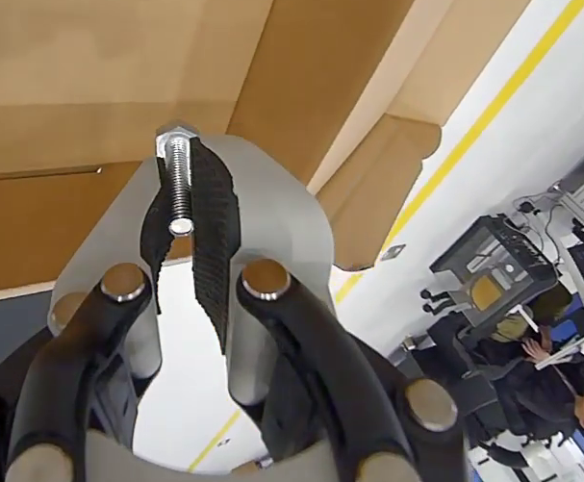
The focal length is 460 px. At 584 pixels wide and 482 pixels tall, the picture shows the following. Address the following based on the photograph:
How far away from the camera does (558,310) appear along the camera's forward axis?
9.533ft

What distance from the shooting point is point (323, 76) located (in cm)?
20.2

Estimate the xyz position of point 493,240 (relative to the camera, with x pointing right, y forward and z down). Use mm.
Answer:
(1098, 2794, -9)

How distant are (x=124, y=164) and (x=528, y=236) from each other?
3.018m

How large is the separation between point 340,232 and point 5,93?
0.191 m

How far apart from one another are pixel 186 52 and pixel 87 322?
0.164 meters

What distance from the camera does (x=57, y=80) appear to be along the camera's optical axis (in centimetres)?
18.3

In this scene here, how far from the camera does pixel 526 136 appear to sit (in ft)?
7.115

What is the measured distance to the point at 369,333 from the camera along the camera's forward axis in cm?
366.0

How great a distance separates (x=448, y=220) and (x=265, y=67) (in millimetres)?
2485

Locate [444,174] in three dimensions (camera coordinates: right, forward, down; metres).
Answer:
(0.647, 2.117, -0.291)

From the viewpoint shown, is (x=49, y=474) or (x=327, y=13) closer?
(x=49, y=474)

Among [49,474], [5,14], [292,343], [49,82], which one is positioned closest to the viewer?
[49,474]

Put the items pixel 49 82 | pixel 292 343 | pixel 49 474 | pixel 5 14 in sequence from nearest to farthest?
1. pixel 49 474
2. pixel 292 343
3. pixel 5 14
4. pixel 49 82

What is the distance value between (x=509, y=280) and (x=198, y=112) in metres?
2.849

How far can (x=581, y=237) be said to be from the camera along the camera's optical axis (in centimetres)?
302.4

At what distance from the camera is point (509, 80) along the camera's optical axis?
1.741 metres

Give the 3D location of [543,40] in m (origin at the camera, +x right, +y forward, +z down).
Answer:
(0.862, 1.624, -0.688)

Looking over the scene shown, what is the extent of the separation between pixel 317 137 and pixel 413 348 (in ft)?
15.161

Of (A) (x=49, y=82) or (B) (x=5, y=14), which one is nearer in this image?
(B) (x=5, y=14)

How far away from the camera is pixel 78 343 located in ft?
0.248

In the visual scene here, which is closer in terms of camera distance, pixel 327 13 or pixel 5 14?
pixel 5 14

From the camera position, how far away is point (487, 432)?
13.955 feet
